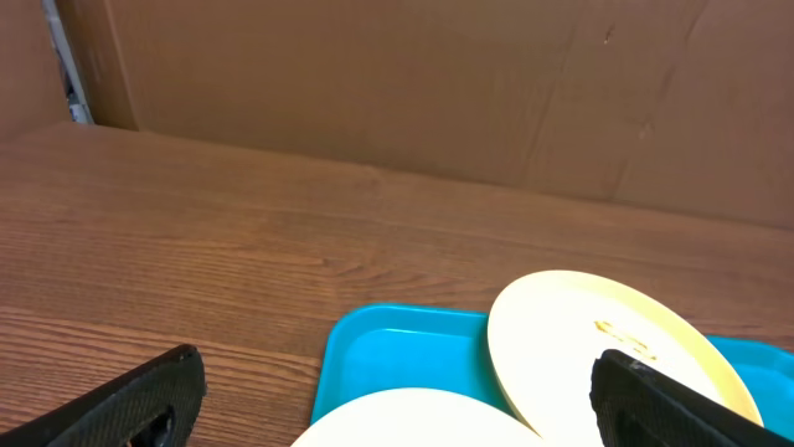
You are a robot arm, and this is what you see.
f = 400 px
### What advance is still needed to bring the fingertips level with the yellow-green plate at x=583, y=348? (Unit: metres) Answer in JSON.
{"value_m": 0.172}

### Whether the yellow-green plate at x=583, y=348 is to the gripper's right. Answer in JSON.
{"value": true}

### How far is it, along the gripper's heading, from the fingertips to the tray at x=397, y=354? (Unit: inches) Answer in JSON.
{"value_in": 6.4}

